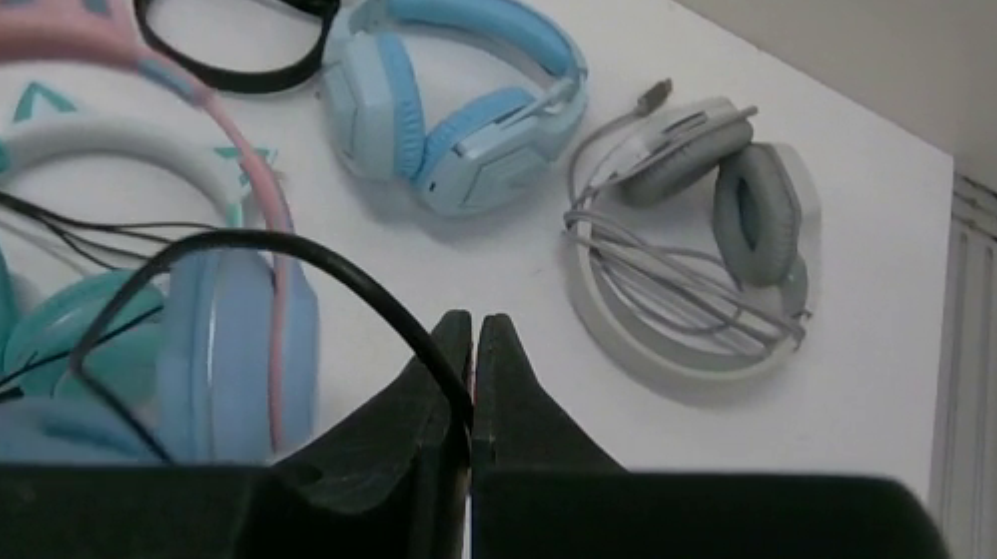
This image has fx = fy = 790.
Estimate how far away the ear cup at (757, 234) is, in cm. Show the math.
Real span ~ 10.8 cm
Opposite edges: (757, 146), (757, 286)
Span in pixels = 286 - 146 = 140 px
Depth = focal length * real span / span in pixels = 790 * 10.8 / 140 = 60.9 cm
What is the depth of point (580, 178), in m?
0.645
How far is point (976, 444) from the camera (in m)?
0.656
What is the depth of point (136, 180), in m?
0.531
